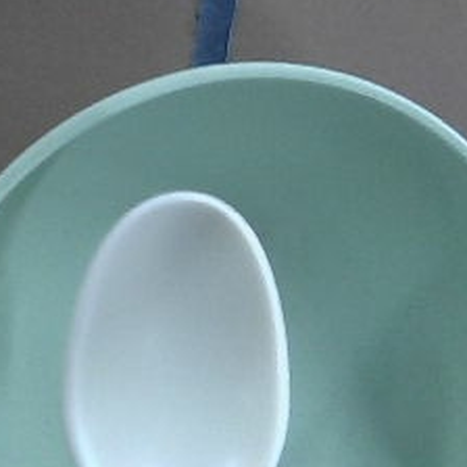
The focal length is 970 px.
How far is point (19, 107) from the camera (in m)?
0.22
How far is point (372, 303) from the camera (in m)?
0.23
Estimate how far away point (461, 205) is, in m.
0.20
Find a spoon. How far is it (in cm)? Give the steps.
Position in the image: (176, 405)
Opposite edges: (65, 421), (286, 421)
Span in the image = 286 − 65 = 221 px
Physical span ≈ 3.6 cm
Depth = focal length × physical span / span in the image = 970 × 3.6 / 221 = 15.8 cm
